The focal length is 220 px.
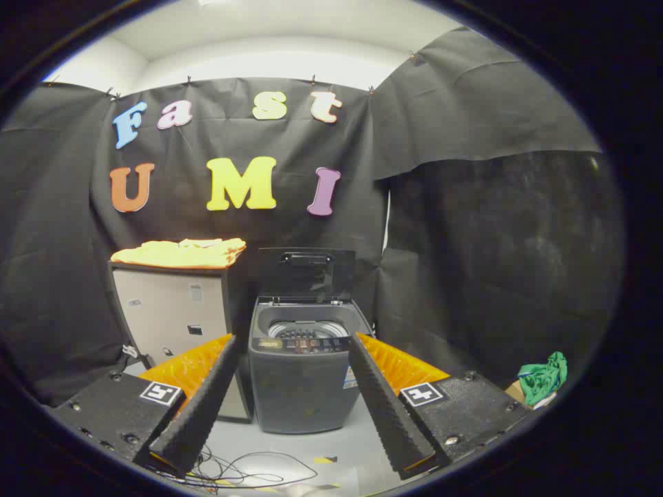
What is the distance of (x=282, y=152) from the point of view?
3.326 ft

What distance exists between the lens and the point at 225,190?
970mm

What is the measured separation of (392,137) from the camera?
91.1 centimetres

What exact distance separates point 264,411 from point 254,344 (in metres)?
0.34

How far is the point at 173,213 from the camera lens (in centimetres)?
89.9

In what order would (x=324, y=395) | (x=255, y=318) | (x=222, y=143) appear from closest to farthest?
(x=324, y=395), (x=255, y=318), (x=222, y=143)

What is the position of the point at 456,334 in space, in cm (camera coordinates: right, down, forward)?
(51.2, 38.0, 71.6)

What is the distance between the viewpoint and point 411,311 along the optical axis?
97.1 cm

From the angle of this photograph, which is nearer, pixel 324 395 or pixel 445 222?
pixel 324 395

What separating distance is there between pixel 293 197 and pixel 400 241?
595mm

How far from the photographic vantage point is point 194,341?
464 millimetres

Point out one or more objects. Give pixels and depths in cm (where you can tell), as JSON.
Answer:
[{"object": "dark grey top-loading washing machine", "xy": [300, 372], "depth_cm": 49.6}, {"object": "green cloth", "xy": [543, 377]}, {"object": "light grey cabinet", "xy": [171, 322], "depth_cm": 43.8}]

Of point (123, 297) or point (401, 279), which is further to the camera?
point (401, 279)

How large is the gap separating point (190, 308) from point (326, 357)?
14.44 inches

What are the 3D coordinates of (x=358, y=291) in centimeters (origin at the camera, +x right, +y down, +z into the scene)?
(15.2, 27.3, 121.3)

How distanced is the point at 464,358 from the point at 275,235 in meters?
1.10

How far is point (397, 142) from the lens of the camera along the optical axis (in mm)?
887

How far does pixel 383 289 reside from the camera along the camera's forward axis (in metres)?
1.17
